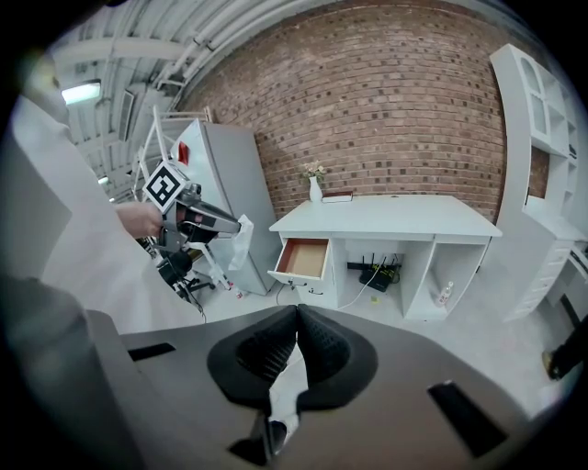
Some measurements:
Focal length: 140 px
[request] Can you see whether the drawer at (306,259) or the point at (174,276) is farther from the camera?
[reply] the point at (174,276)
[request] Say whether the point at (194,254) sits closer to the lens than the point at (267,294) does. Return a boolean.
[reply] false
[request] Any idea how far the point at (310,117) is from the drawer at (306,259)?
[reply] about 1.18 metres
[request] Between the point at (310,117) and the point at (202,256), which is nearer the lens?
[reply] the point at (310,117)
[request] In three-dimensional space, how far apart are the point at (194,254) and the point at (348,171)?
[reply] about 2.35 metres
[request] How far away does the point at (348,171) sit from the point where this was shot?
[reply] about 1.09 metres
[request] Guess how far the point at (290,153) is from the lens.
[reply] about 1.22 metres
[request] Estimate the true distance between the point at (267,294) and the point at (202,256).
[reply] about 1.41 metres
